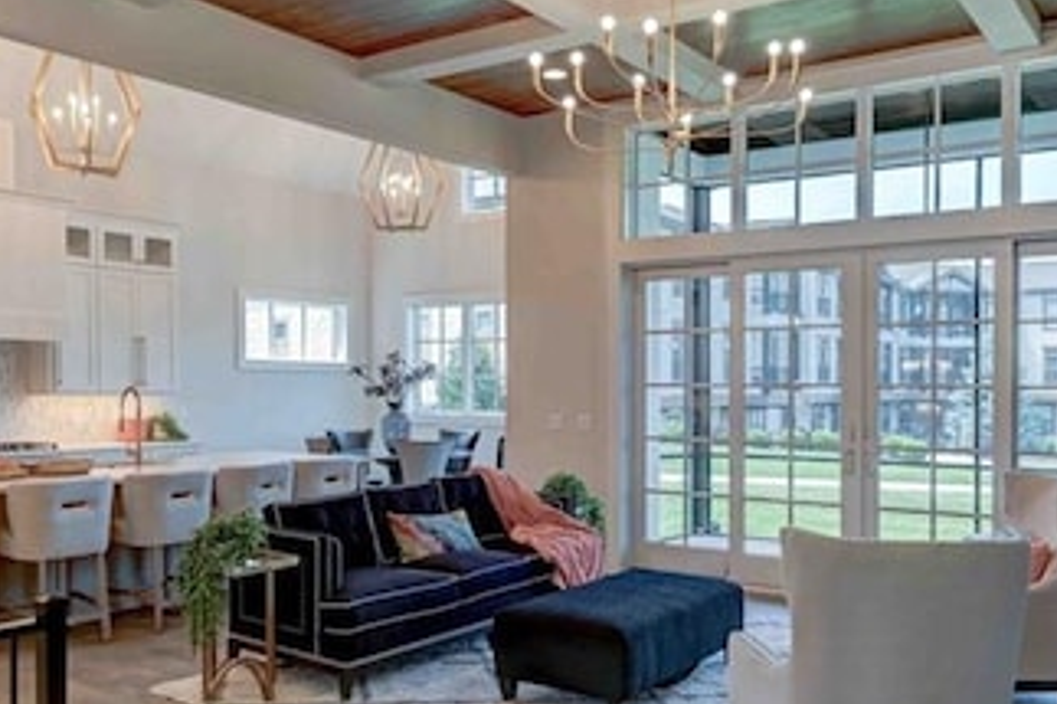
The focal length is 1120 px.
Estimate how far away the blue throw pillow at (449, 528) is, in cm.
614.8
